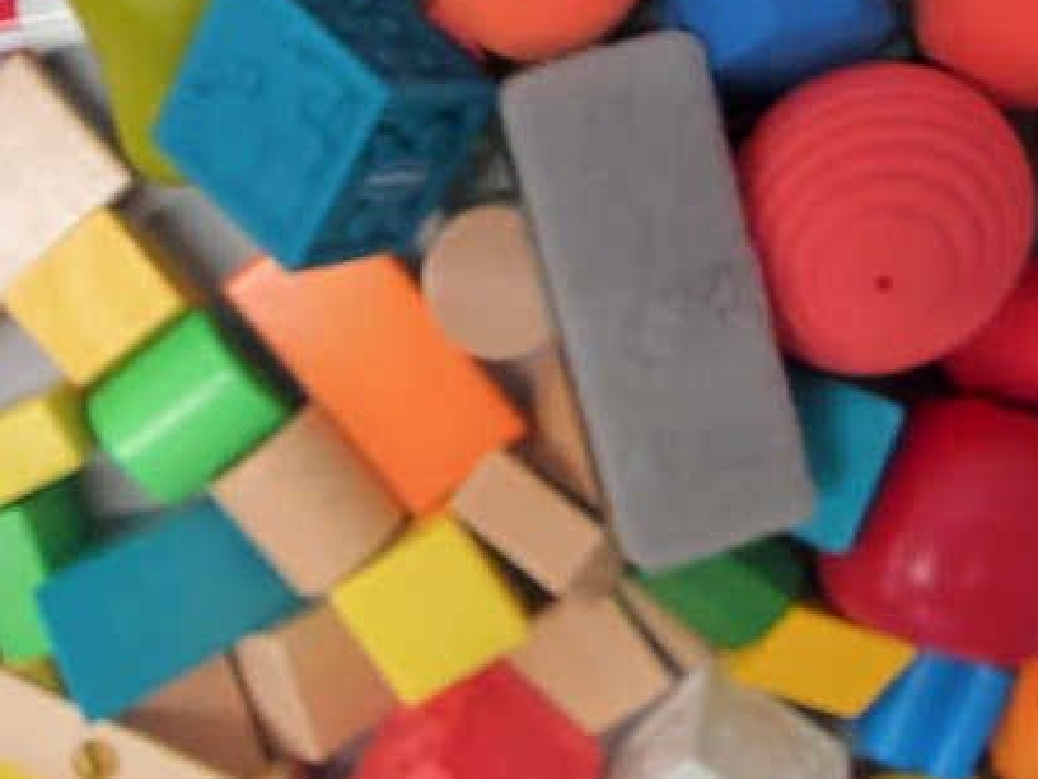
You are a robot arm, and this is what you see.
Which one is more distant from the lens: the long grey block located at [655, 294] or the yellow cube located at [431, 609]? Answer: The yellow cube.
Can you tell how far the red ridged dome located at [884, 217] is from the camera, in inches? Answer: 12.7 in.
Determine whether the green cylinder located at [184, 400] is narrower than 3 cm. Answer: No.
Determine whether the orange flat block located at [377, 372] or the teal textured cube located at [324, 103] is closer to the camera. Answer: The teal textured cube.
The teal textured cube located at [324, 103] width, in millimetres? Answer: 78 mm.
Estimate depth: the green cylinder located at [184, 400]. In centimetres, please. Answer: 37.1 cm.
